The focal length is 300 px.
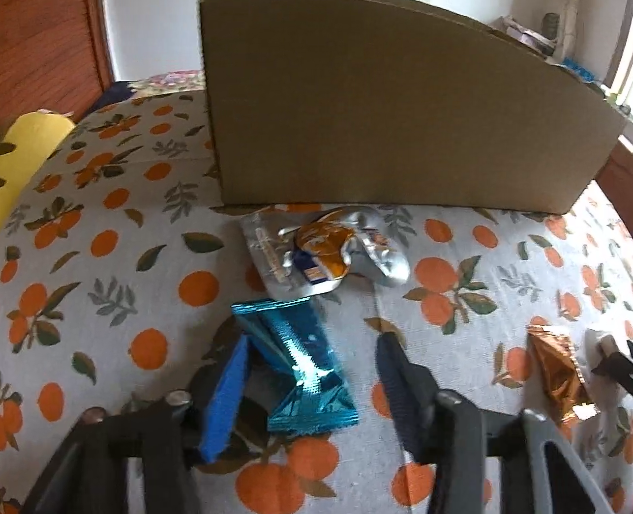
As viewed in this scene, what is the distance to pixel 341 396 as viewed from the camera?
0.104 metres

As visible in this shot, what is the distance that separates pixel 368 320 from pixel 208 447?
96 millimetres

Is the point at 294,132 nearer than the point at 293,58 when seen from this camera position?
No

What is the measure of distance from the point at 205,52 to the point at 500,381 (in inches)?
8.11

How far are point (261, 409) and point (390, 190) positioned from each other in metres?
0.141

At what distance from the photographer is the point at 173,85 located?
83.7cm

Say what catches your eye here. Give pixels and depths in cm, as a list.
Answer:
- shiny teal foil packet (302, 359): 11.0 cm
- plain brown cardboard box (393, 108): 13.0 cm

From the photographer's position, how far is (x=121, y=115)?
0.251 metres

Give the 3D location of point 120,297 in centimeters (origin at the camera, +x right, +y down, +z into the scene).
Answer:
(-10.2, 2.1, 13.2)

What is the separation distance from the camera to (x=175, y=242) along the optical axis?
157 mm

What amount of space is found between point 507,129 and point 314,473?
20.0cm

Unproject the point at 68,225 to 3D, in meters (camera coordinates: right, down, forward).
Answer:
(-0.172, -0.023, 0.157)

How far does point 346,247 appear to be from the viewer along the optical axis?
0.477 ft

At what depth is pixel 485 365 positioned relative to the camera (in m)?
0.129

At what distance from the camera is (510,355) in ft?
0.437

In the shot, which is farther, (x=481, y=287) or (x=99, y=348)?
(x=481, y=287)

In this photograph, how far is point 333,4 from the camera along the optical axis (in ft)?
0.281

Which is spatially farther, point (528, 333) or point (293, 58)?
point (528, 333)
